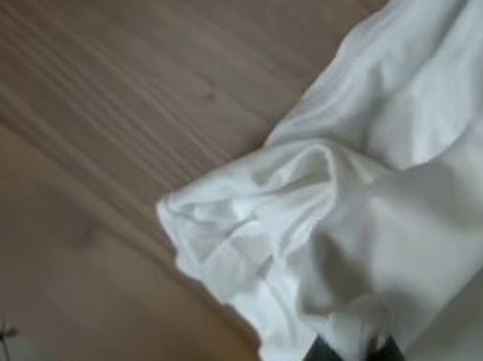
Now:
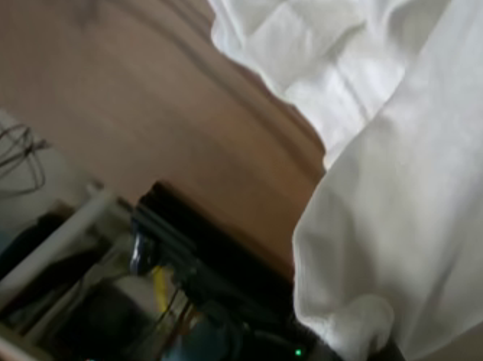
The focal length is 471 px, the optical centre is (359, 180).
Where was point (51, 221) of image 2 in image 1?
out of view
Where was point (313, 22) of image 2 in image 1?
[245, 252]
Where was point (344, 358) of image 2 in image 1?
on the gripper
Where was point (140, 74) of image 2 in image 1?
[122, 283]
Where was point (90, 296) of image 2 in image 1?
out of view
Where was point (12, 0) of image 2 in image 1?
[24, 230]
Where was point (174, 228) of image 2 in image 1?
out of view
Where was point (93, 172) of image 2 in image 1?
out of view
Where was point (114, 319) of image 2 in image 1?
out of view
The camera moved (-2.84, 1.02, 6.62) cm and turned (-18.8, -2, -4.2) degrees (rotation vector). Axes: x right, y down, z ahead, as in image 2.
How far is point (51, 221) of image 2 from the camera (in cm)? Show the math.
Same point in image 1: out of view, so can't triangulate
Depth by eye ≈ 215.3 cm
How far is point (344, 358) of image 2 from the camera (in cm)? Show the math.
Same point in image 1: it moves with the camera, so can't triangulate
Depth by eye ≈ 7.9 cm
